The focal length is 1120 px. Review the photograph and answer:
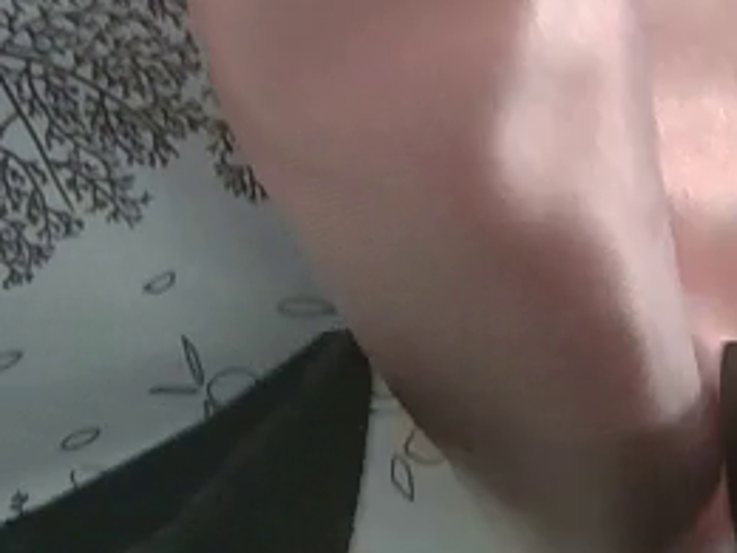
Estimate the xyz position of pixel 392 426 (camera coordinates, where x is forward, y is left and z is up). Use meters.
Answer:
(0.167, -0.004, -0.022)

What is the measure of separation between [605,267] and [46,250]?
0.066 meters

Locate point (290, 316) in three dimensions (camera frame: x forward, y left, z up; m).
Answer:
(0.152, 0.010, -0.005)

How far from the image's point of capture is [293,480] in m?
0.108

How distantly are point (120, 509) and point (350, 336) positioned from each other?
0.185 ft

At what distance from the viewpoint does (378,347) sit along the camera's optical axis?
0.135m

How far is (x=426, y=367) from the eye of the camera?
0.439 ft

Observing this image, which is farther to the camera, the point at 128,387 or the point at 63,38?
the point at 128,387

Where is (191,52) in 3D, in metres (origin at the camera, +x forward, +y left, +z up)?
(0.132, 0.020, 0.026)

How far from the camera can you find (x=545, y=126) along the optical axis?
0.385ft

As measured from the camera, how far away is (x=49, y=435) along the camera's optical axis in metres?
0.151

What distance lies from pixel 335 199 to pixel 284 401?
2.2cm

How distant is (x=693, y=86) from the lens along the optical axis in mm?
148

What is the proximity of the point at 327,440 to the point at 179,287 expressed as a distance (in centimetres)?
3.4

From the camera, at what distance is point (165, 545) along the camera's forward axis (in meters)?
0.084

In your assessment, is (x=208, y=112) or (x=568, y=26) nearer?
(x=568, y=26)

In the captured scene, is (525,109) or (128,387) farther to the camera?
(128,387)

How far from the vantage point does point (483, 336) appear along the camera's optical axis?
12.8 cm

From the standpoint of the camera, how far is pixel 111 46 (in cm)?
12.9

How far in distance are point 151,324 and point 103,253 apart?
1.2 centimetres
